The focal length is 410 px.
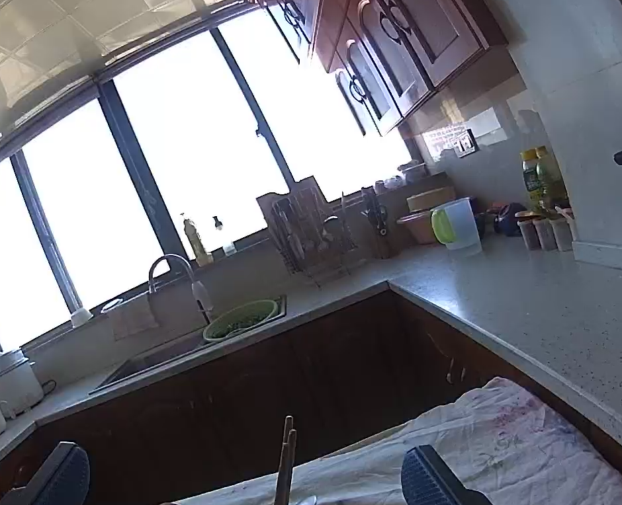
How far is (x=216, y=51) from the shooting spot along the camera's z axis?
1.955m

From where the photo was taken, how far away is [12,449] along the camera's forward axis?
102.8 cm

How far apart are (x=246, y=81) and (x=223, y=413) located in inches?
62.72

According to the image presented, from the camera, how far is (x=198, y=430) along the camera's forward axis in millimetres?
1264

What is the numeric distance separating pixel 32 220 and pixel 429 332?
2091 millimetres

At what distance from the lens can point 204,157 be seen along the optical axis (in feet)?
6.467

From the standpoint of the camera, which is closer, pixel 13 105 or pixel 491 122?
pixel 491 122

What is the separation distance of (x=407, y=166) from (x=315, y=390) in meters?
1.144

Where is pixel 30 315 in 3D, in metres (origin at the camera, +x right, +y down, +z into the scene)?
(-1.599, 0.304, 1.919)

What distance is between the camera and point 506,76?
1.017 meters

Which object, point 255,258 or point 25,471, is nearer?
point 25,471

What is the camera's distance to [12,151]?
6.054ft

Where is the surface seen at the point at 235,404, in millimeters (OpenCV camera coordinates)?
(-246, 501, 1267)

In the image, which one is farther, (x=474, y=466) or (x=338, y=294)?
(x=338, y=294)

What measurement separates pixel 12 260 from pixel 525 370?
2453mm

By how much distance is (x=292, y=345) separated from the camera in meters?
1.271

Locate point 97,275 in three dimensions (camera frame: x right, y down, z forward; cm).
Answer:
(-112.6, 9.0, 196.0)

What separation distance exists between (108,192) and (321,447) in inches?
64.19

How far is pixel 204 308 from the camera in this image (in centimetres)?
164.2

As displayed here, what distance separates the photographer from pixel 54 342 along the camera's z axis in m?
1.781

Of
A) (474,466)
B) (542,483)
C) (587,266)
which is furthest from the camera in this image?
(587,266)

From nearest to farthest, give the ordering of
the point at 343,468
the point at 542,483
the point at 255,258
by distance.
the point at 542,483 → the point at 343,468 → the point at 255,258

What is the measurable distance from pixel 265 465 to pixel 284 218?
0.934 meters
